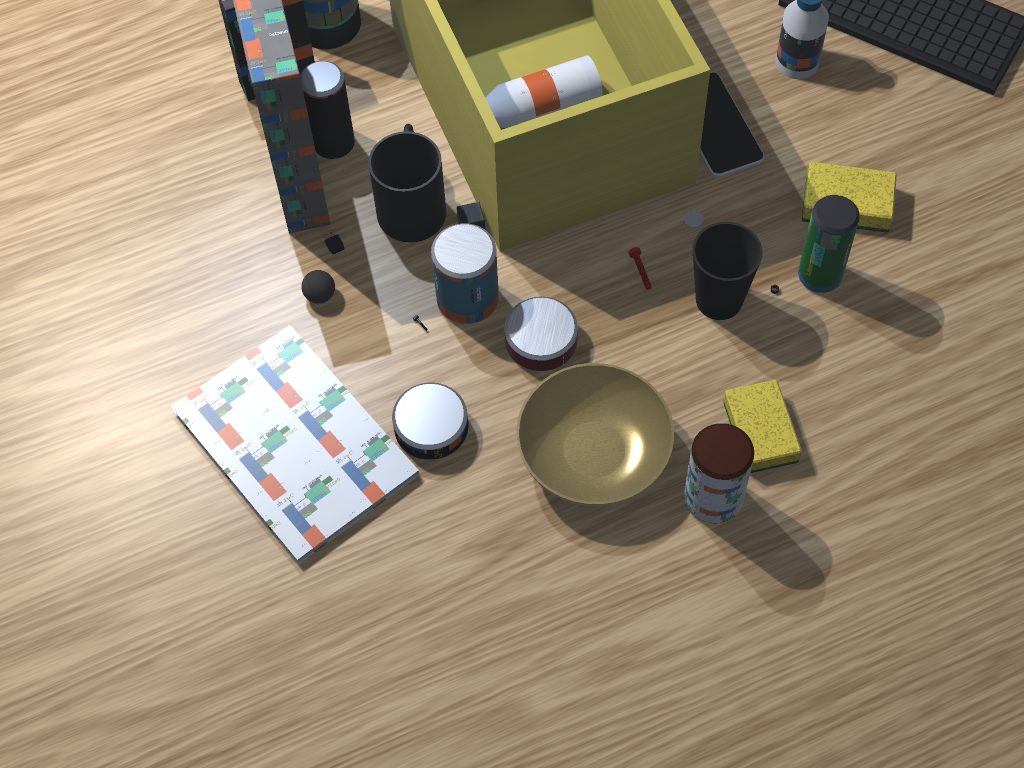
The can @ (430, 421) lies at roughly 6 feet from the camera.
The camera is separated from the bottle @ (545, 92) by 7 feet.
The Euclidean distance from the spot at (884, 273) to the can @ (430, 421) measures 2 feet.
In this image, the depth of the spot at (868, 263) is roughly 7 feet.
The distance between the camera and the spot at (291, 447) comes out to 6 feet.
